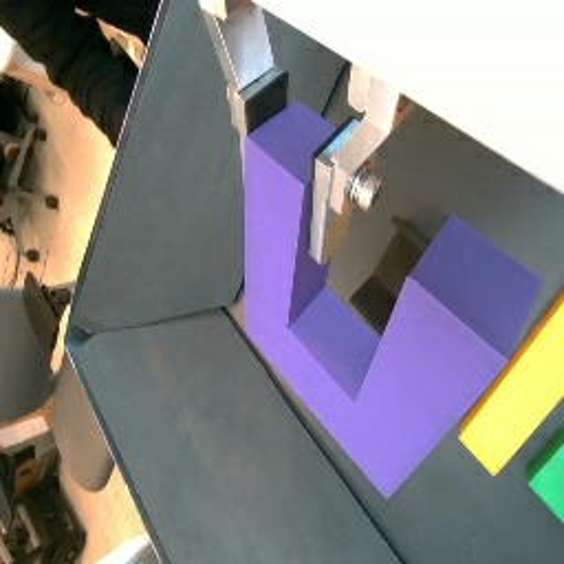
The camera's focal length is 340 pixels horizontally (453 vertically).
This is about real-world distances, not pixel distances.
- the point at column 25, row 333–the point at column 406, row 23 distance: 156.4 cm.
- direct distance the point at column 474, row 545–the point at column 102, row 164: 232.9 cm.
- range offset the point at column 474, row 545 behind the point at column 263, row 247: 20.4 cm.
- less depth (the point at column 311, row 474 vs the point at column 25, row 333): The point at column 311, row 474.
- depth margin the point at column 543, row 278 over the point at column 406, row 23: 25.9 cm.
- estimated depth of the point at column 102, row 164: 213.8 cm.
